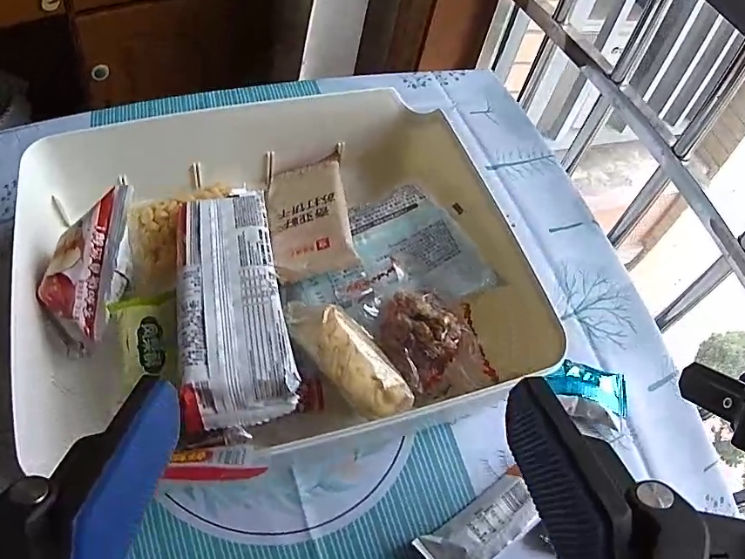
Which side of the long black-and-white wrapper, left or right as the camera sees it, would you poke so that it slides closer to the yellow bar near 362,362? Left.
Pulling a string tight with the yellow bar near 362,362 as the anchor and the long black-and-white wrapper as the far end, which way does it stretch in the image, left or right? Left.
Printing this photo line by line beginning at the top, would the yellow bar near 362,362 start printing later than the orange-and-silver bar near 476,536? No.
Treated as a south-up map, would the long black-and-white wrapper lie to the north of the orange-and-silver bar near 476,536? No.
